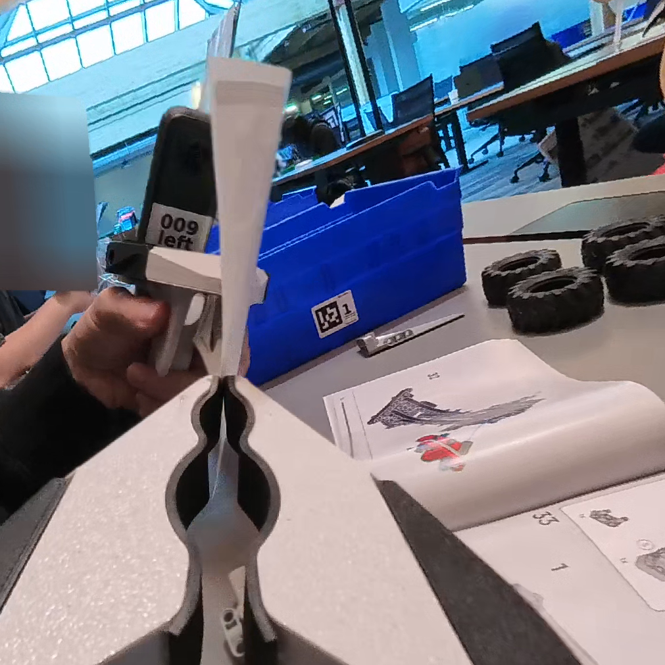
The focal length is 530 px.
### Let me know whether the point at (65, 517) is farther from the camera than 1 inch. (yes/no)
Yes

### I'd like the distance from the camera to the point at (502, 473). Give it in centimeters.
The point at (502, 473) sits about 23.1 centimeters away.

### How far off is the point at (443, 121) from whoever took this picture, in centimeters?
565.6 centimeters, roughly.

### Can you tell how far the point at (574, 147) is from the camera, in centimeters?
Close to 254.5 centimeters.

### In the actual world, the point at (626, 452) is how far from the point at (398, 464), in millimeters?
About 85 millimeters, straight-line.

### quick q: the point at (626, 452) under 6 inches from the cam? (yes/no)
No

